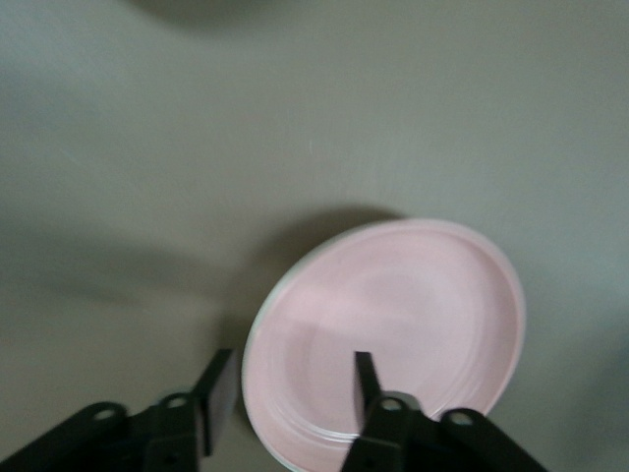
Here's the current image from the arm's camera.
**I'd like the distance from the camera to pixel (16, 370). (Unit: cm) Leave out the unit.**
21.9

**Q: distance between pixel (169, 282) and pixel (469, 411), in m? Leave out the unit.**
0.182

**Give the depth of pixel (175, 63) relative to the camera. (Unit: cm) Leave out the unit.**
20.6

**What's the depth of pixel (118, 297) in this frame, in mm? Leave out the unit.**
225

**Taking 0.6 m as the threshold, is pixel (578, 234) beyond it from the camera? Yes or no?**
No.

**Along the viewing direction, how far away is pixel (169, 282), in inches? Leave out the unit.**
9.1

